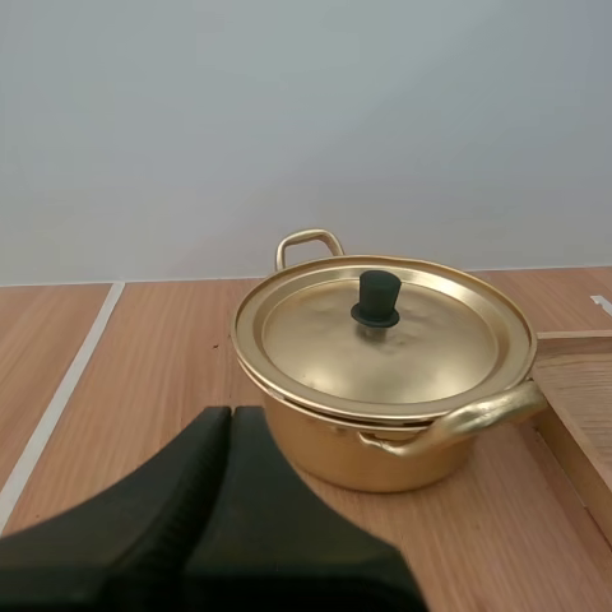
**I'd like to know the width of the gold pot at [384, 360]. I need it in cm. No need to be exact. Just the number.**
16

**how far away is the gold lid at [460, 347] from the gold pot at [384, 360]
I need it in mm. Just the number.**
45

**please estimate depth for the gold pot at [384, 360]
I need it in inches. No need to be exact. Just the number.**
10

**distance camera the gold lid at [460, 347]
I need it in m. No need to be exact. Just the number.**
0.26

